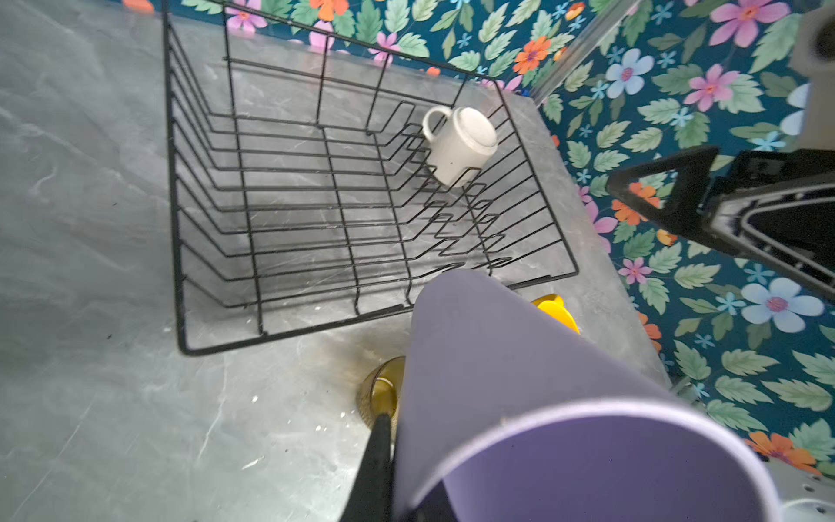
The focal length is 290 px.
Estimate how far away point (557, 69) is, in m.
0.745
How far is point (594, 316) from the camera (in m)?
0.568
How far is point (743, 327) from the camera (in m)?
0.548
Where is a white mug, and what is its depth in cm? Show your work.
Pixel: (462, 144)
Edges: (429, 146), (497, 146)
Apparent size = 497 - 429 = 68 px
True size ≈ 10.3 cm
Distance from the camera = focal length · true size / apparent size = 290 · 10.3 / 68 = 43.9 cm
